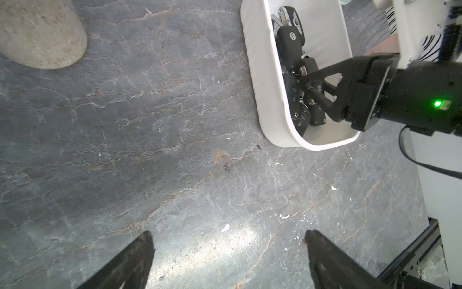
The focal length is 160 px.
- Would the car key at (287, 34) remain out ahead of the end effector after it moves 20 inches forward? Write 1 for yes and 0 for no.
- 0
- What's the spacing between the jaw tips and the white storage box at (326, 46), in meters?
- It measures 0.33 meters.
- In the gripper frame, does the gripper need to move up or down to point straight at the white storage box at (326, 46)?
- Move the gripper up.
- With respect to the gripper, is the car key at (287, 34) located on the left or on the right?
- I'm going with right.
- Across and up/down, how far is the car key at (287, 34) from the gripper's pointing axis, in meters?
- It's 0.09 meters right and 0.12 meters up in the gripper's frame.
